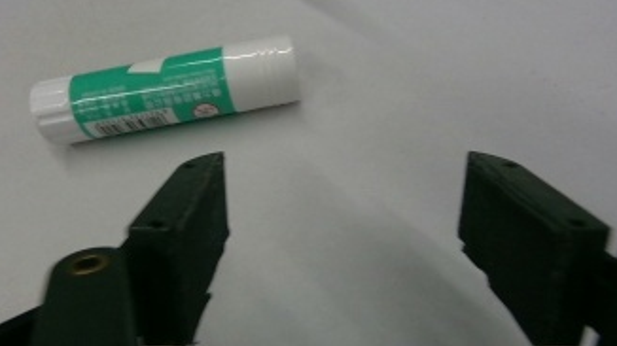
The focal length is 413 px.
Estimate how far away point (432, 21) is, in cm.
18.6
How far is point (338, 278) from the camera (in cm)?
12.5
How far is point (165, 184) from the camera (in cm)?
8.3
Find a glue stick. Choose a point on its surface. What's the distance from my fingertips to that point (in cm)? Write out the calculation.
Where the fingertips would meet: pixel (340, 176), depth ≈ 11.2 cm
Glue stick: pixel (165, 91), depth ≈ 14.9 cm
Forward = object depth - fingertip depth = 14.9 - 11.2 = 3.7 cm
Right of the fingertips ≈ -6.0 cm
Down from the fingertips ≈ -2.9 cm
Total distance = √(forward² + right² + down²) = √(3.7² + (-6.0)² + (-2.9)²) = 7.6 cm
